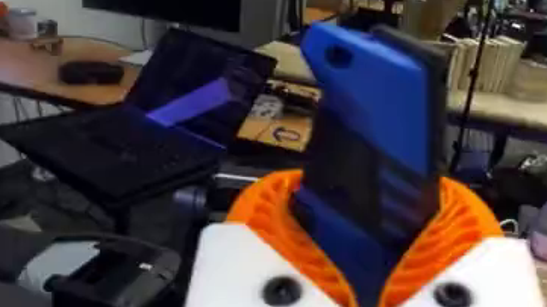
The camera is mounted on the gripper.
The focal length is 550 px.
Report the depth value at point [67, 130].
I'd estimate 1.02 meters.
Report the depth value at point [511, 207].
I'd estimate 2.37 meters.
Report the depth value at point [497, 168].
I'd estimate 2.57 meters.
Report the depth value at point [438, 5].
I'd estimate 2.18 meters.
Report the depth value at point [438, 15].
I'd estimate 2.21 meters.
